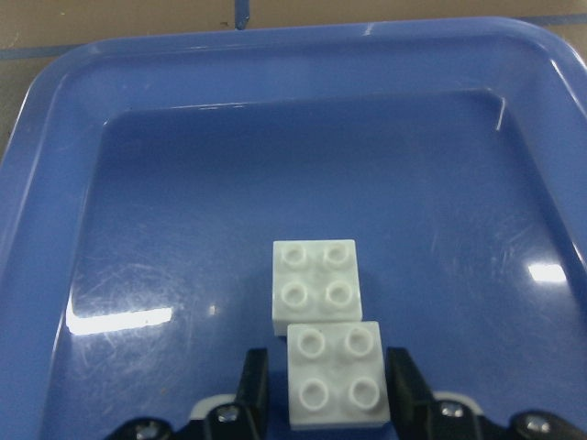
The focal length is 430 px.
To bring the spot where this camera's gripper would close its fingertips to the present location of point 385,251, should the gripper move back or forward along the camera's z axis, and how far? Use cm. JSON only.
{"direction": "forward", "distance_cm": 2.6}

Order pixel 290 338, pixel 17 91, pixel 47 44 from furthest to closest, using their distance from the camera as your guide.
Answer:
pixel 47 44, pixel 17 91, pixel 290 338

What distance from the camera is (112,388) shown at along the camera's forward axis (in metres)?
0.158

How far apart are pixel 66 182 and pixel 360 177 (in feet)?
0.452

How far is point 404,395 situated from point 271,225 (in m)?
0.092

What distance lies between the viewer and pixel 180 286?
0.179 metres

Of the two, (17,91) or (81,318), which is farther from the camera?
(17,91)

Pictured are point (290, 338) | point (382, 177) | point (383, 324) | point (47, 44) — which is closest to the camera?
point (290, 338)

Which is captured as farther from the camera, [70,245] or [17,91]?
[17,91]

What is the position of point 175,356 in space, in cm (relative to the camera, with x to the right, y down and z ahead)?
(-4.6, 5.2, 16.4)

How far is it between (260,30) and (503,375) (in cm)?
19.2

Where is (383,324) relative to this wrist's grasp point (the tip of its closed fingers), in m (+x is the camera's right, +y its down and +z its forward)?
(0.023, -0.016, 0.009)

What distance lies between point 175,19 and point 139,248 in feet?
0.560

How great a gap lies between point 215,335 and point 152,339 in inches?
0.96

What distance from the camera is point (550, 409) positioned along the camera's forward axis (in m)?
0.151

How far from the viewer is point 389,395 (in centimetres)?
14.5

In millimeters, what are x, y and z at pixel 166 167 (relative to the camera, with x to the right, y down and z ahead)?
(-64, -26, 212)

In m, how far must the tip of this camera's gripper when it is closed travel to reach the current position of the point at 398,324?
0.034

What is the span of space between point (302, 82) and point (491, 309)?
14.4 cm

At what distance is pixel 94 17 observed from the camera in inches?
11.14

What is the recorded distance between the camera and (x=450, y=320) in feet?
0.554

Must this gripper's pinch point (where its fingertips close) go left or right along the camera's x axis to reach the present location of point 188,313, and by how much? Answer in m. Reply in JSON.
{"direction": "left", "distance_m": 0.055}

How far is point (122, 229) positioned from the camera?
19.4 cm

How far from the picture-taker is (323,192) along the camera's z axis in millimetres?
203

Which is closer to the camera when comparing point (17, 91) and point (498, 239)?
point (498, 239)

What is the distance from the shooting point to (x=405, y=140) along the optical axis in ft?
0.718

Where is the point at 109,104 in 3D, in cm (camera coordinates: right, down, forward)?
(-9.8, -6.1, 22.6)
